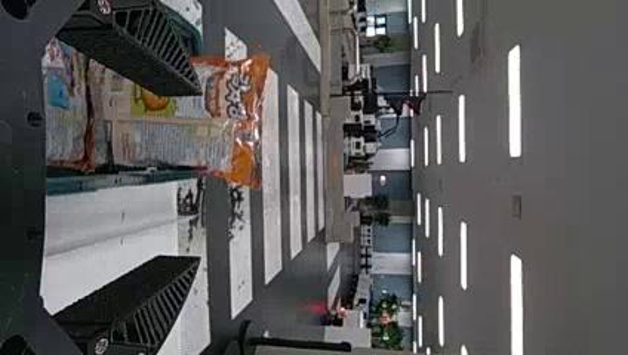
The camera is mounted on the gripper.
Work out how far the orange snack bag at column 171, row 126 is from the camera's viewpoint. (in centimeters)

About 37.1 cm.

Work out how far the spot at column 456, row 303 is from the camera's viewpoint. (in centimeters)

About 654.4 cm.

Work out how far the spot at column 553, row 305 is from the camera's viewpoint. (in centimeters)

About 291.4 cm.

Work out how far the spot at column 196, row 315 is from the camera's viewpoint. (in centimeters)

About 199.5 cm.

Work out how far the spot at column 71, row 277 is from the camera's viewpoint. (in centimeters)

About 41.7 cm.

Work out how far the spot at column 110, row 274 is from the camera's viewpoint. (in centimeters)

About 47.5 cm.

